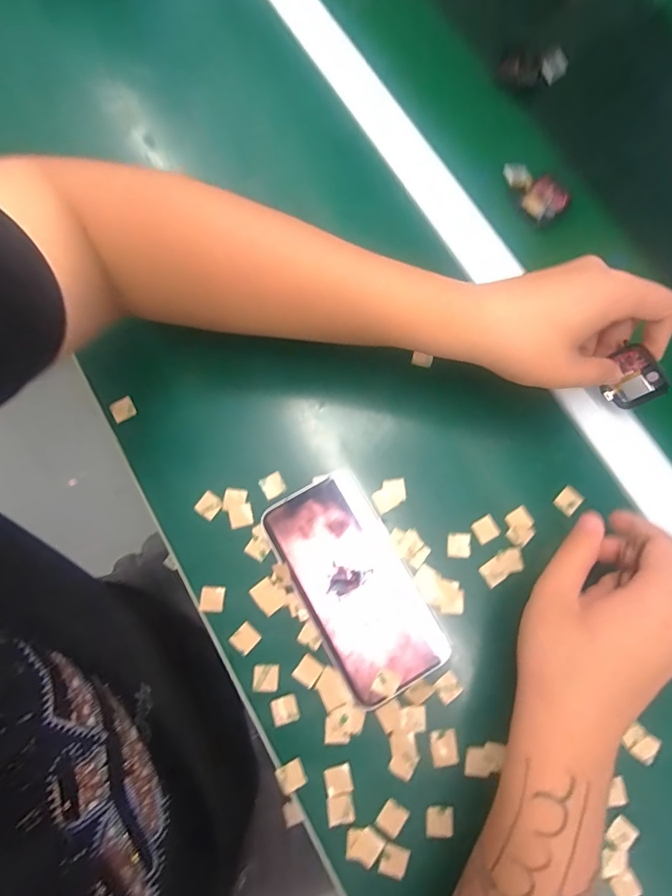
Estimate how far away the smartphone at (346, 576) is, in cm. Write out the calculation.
Edge pixels: (299, 491), (411, 686)
True size across the view ≈ 15.1 cm
Apparent size = √((411 - 299)² + (686 - 491)²) = 225 px
Focal length ≈ 450 px
Distance from the camera = focal length · true size / apparent size = 450 · 15.1 / 225 = 30.2 cm
